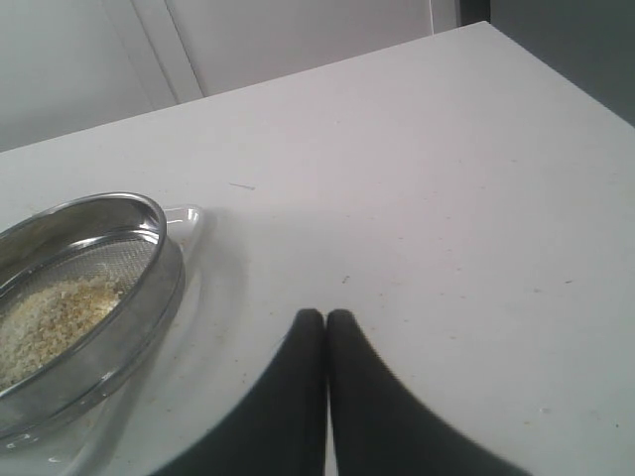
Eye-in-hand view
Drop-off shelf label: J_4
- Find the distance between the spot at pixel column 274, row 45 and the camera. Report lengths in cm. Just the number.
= 99.2
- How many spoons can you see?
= None
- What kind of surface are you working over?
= It is a plain white tabletop with a few small marks on it.
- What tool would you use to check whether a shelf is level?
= A spirit level
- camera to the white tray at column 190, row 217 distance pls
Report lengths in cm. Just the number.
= 45.4
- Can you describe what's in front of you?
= A round metal sieve holding pale brown grains sits on a white tray at the left, and the rest of the white surface is mostly empty.
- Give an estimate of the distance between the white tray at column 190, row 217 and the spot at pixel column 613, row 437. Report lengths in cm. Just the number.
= 35.5
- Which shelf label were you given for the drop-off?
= J_4
